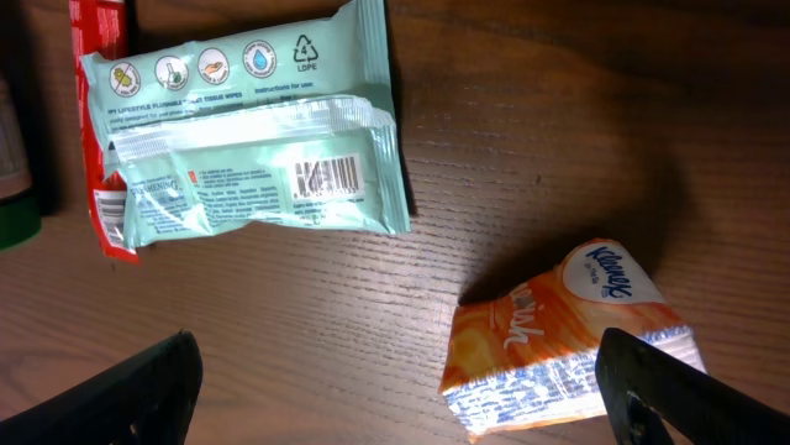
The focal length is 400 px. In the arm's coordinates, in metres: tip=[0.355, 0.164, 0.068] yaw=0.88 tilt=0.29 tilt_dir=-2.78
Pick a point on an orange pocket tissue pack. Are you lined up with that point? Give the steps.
Orange pocket tissue pack: pixel (520, 385)
Going straight down, the gripper lands at: (439, 252)
Offset right in the picture ≈ 0.032 m
Offset up in the picture ≈ -0.020 m
Picture right, in the arm's axes = (cos(yaw), sin(yaw)) = (cos(0.88), sin(0.88)) = (0.637, 0.771)
Picture up, in the arm's axes = (-sin(yaw), cos(yaw)) = (-0.771, 0.637)
Move = offset right × picture right + offset up × picture up = 0.032 × (0.637, 0.771) + (-0.020) × (-0.771, 0.637) = (0.036, 0.012) m
Target = tip + move = (0.355, 0.164) + (0.036, 0.012) = (0.391, 0.176) m
Distance to move = √(0.036² + 0.012²) = 0.038 m
Lined up (within 0.02 m)? 0.038 ≥ 0.02, so no
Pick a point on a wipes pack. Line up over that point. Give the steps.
Wipes pack: pixel (291, 162)
Going straight down, the gripper lands at: (439, 252)
Offset right in the picture ≈ -0.055 m
Offset up in the picture ≈ 0.037 m
Picture right, in the arm's axes = (cos(yaw), sin(yaw)) = (cos(0.88), sin(0.88)) = (0.637, 0.771)
Picture up, in the arm's axes = (-sin(yaw), cos(yaw)) = (-0.771, 0.637)
Move = offset right × picture right + offset up × picture up = -0.055 × (0.637, 0.771) + 0.037 × (-0.771, 0.637) = (-0.064, -0.019) m
Target = tip + move = (0.355, 0.164) + (-0.064, -0.019) = (0.291, 0.145) m
Distance to move = √((-0.064)² + (-0.019)²) = 0.067 m
Lined up before the move (within 0.02 m)? 0.067 ≥ 0.02, so no
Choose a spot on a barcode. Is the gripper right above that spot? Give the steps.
Barcode: pixel (111, 199)
Going straight down, the gripper lands at: (439, 252)
Offset right in the picture ≈ -0.154 m
Offset up in the picture ≈ 0.015 m
Picture right, in the arm's axes = (cos(yaw), sin(yaw)) = (cos(0.88), sin(0.88)) = (0.637, 0.771)
Picture up, in the arm's axes = (-sin(yaw), cos(yaw)) = (-0.771, 0.637)
Move = offset right × picture right + offset up × picture up = -0.154 × (0.637, 0.771) + 0.015 × (-0.771, 0.637) = (-0.110, -0.109) m
Target = tip + move = (0.355, 0.164) + (-0.110, -0.109) = (0.245, 0.055) m
Distance to move = √((-0.110)² + (-0.109)²) = 0.155 m
Lined up (within 0.02 m)? 0.155 ≥ 0.02, so no
